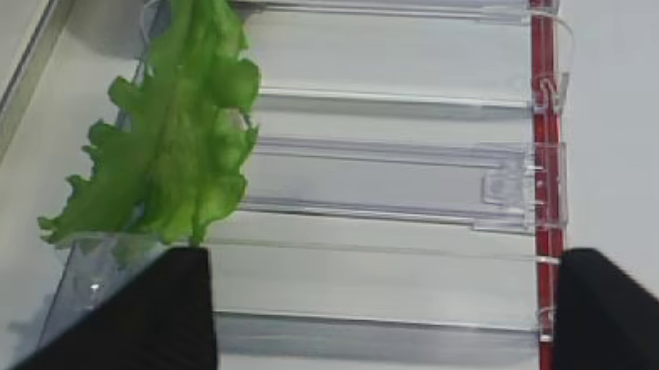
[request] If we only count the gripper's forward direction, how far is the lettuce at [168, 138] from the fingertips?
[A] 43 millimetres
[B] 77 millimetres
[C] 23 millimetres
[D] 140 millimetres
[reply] D
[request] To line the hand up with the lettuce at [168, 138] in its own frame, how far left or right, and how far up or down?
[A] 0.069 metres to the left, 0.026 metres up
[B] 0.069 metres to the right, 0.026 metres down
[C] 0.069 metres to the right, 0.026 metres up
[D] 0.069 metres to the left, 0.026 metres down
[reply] D
